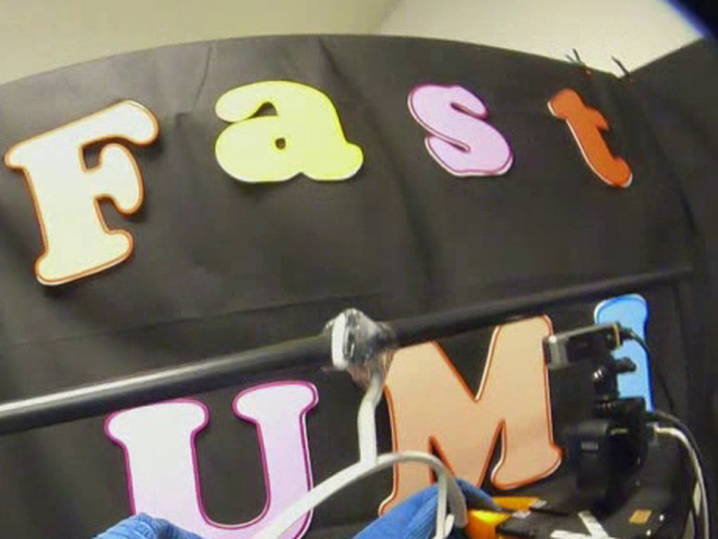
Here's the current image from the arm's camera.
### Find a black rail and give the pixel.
(106, 394)

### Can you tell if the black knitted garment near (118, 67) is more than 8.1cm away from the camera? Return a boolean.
I can't spot any black knitted garment.

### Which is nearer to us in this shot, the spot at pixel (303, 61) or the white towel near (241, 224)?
This image doesn't seem to have a white towel in it.

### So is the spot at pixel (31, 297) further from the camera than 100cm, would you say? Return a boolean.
false

